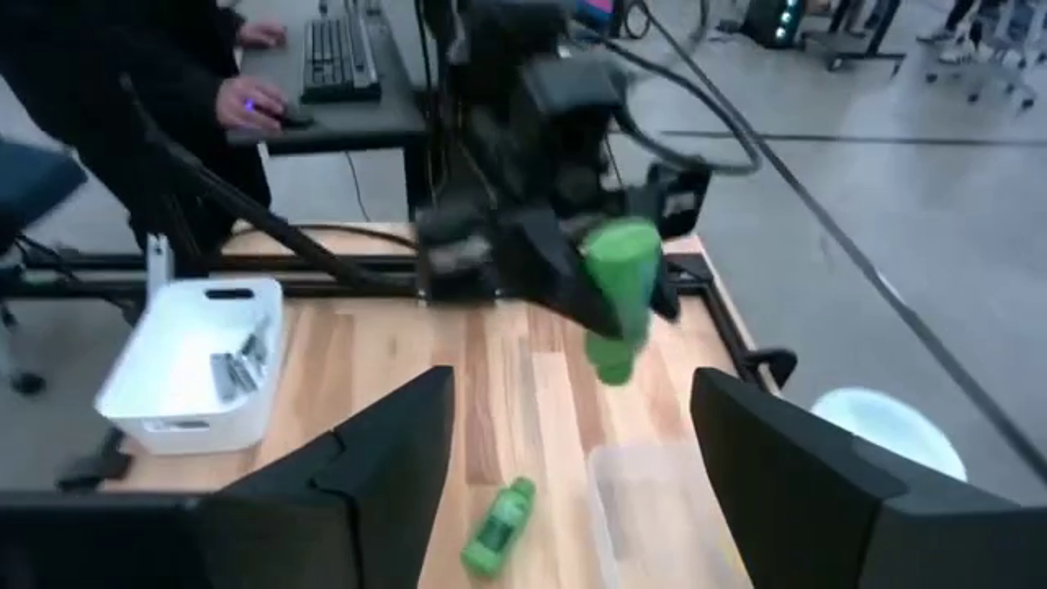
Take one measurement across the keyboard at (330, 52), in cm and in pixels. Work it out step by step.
Actual size ≈ 14.3 cm
Endpoints: (304, 54), (371, 51)
Size in the image = sqrt((371 - 304)^2 + (54 - 51)^2) = 67 px
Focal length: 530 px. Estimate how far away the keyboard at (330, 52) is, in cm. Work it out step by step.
Depth = focal length * actual size / size in the image = 530 * 14.3 / 67 = 113.1 cm
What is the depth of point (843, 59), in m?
4.468
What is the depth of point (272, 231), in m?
0.663
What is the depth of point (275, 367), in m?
0.625
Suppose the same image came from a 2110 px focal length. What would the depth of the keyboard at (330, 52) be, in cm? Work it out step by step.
Depth = focal length * actual size / size in the image = 2110 * 14.3 / 67 = 450.3 cm
